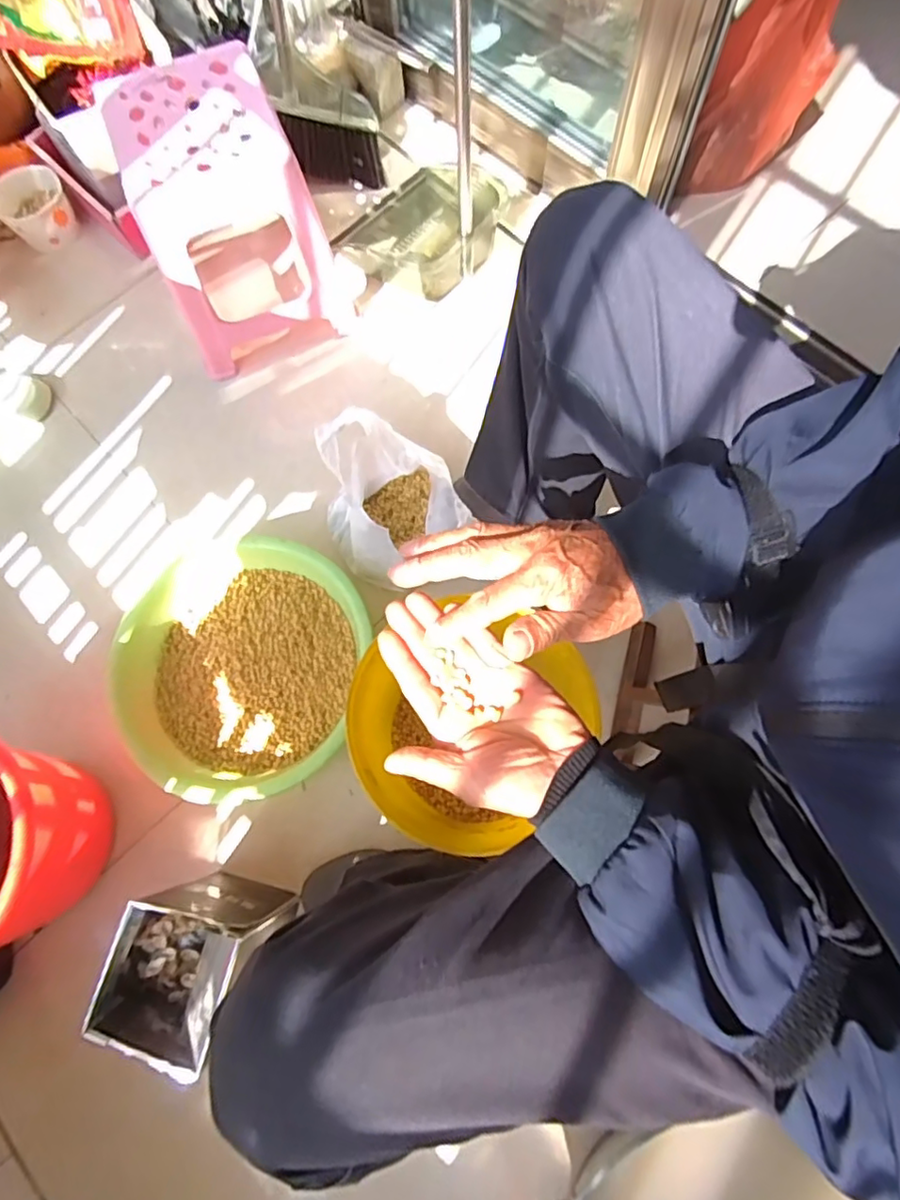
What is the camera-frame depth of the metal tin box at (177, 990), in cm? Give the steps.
Opposite edges: (231, 874), (142, 1063)
Actual span across the view ≈ 23.7 cm
Span in pixels = sqrt((231 - 142)^2 + (1063 - 874)^2) = 209 px
Focal length ≈ 600 px
Depth = focal length * actual span / span in pixels = 600 * 23.7 / 209 = 68.0 cm
